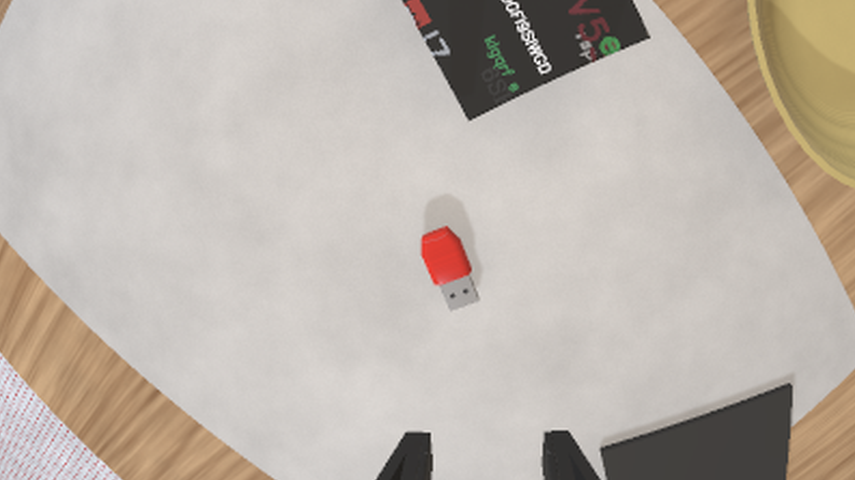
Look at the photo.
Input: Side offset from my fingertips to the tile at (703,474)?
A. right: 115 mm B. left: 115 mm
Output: A
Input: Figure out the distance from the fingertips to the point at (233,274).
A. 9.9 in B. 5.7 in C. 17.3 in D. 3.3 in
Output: B
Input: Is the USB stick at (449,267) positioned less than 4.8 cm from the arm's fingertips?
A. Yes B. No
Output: B
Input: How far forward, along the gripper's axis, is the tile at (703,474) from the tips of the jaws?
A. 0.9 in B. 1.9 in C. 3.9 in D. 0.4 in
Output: C
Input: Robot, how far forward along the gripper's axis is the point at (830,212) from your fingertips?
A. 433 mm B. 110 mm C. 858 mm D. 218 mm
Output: B
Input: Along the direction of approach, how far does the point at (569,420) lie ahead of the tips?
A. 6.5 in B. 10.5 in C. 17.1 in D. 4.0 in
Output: D
